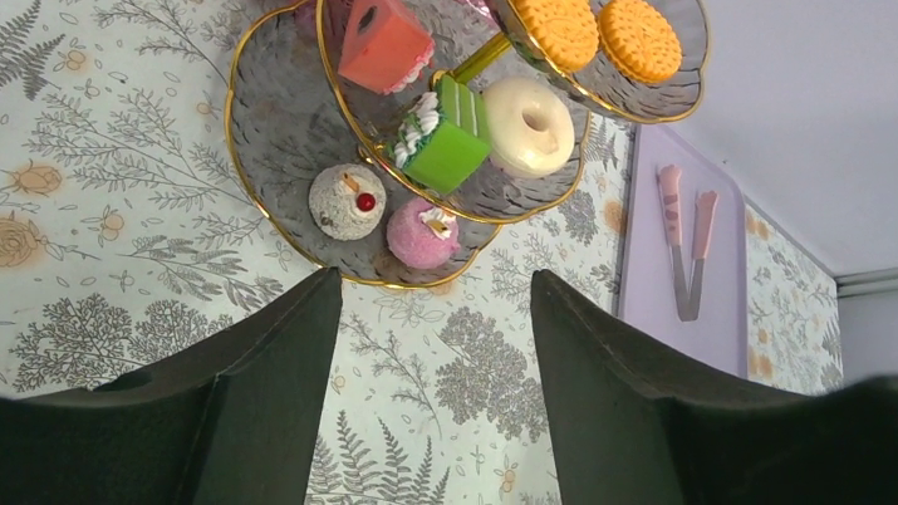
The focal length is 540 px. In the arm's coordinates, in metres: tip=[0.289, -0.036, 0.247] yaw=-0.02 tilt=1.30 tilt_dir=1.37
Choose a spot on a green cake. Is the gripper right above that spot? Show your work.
Green cake: at (440, 150)
Where the gripper would land: (232, 357)
Gap right in the picture ≈ 0.059 m
Gap up in the picture ≈ 0.096 m
Picture right, in the arm's axes = (cos(yaw), sin(yaw)) = (cos(-0.02), sin(-0.02)) = (1.000, -0.020)
Picture up, in the arm's axes = (-sin(yaw), cos(yaw)) = (0.020, 1.000)
Move = gap right * picture right + gap up * picture up = 0.059 * (1.000, -0.020) + 0.096 * (0.020, 1.000) = (0.061, 0.095) m
Goal = tip + move = (0.289, -0.036) + (0.061, 0.095) = (0.350, 0.059) m
Length of the move = sqrt(0.061^2 + 0.095^2) = 0.113 m
Lined up (within 0.02 m)? 0.113 >= 0.02, so no
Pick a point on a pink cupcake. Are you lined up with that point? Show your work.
Pink cupcake: at (421, 228)
Where the gripper would land: (232, 357)
Gap right in the picture ≈ 0.112 m
Gap up in the picture ≈ 0.095 m
Picture right, in the arm's axes = (cos(yaw), sin(yaw)) = (cos(-0.02), sin(-0.02)) = (1.000, -0.020)
Picture up, in the arm's axes = (-sin(yaw), cos(yaw)) = (0.020, 1.000)
Move = gap right * picture right + gap up * picture up = 0.112 * (1.000, -0.020) + 0.095 * (0.020, 1.000) = (0.114, 0.093) m
Goal = tip + move = (0.289, -0.036) + (0.114, 0.093) = (0.403, 0.057) m
Length of the move = sqrt(0.114^2 + 0.093^2) = 0.147 m
Lined up (within 0.02 m)? 0.147 >= 0.02, so no
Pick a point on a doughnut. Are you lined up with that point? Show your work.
Doughnut: at (529, 118)
Where the gripper would land: (232, 357)
Gap right in the picture ≈ 0.128 m
Gap up in the picture ≈ 0.141 m
Picture right, in the arm's axes = (cos(yaw), sin(yaw)) = (cos(-0.02), sin(-0.02)) = (1.000, -0.020)
Picture up, in the arm's axes = (-sin(yaw), cos(yaw)) = (0.020, 1.000)
Move = gap right * picture right + gap up * picture up = 0.128 * (1.000, -0.020) + 0.141 * (0.020, 1.000) = (0.131, 0.138) m
Goal = tip + move = (0.289, -0.036) + (0.131, 0.138) = (0.420, 0.102) m
Length of the move = sqrt(0.131^2 + 0.138^2) = 0.190 m
Lined up (within 0.02 m)? 0.190 >= 0.02, so no
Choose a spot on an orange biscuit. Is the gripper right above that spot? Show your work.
Orange biscuit: at (639, 40)
Where the gripper would land: (232, 357)
Gap right in the picture ≈ 0.116 m
Gap up in the picture ≈ 0.132 m
Picture right, in the arm's axes = (cos(yaw), sin(yaw)) = (cos(-0.02), sin(-0.02)) = (1.000, -0.020)
Picture up, in the arm's axes = (-sin(yaw), cos(yaw)) = (0.020, 1.000)
Move = gap right * picture right + gap up * picture up = 0.116 * (1.000, -0.020) + 0.132 * (0.020, 1.000) = (0.119, 0.130) m
Goal = tip + move = (0.289, -0.036) + (0.119, 0.130) = (0.408, 0.094) m
Length of the move = sqrt(0.119^2 + 0.130^2) = 0.176 m
Lined up (within 0.02 m)? 0.176 >= 0.02, so no
